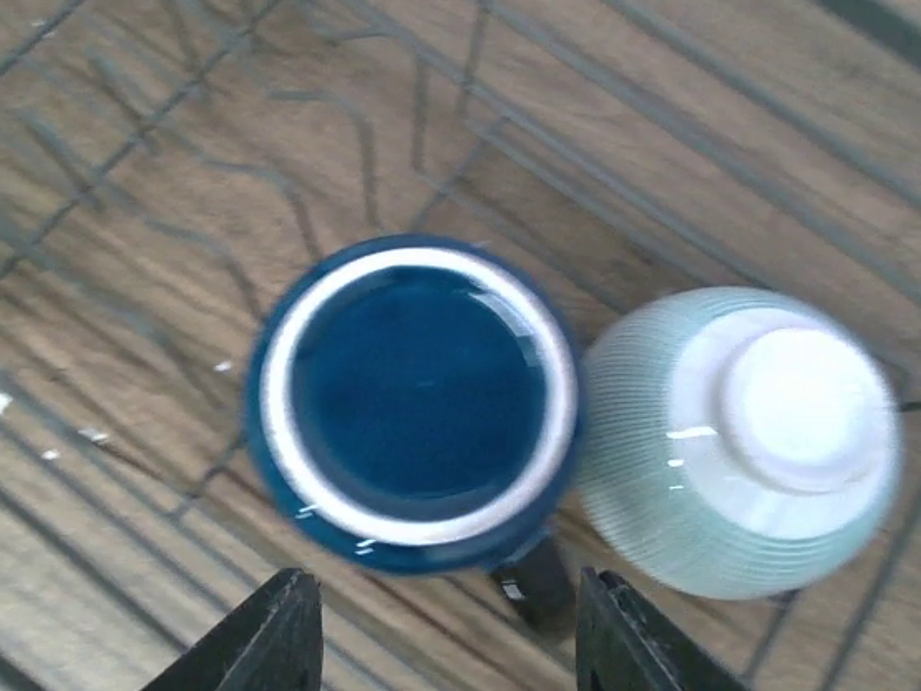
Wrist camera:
(1) Based on the photo, is the dark blue mug narrow enough to grip with fingers that open to 2 inches? Answer yes or no.
Solution: no
(2) Pick the dark blue mug as your reference: is the bowl near x=739, y=467 to the left or to the right in the frame?
Solution: right
